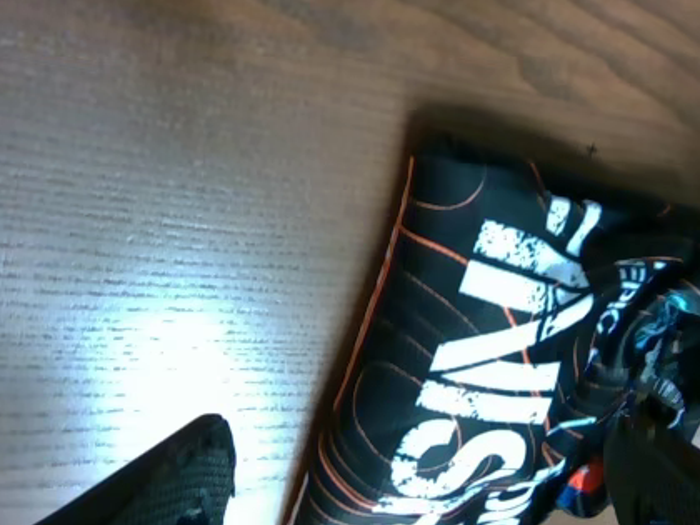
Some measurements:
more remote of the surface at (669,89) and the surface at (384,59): The surface at (669,89).
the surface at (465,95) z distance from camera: 0.199 meters.
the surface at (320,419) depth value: 0.235 meters.
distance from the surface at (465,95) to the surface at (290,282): 0.096 meters.
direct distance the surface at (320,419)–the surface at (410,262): 0.084 meters.
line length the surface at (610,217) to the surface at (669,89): 0.073 meters.
